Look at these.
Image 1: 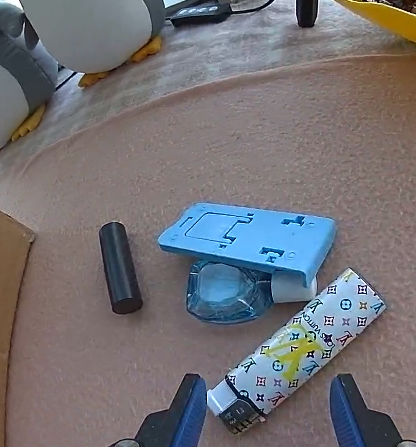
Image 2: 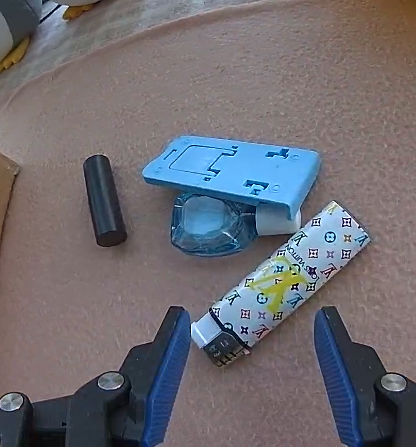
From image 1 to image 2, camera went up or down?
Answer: down
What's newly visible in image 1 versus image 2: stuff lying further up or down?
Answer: up
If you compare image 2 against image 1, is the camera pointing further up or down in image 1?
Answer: up
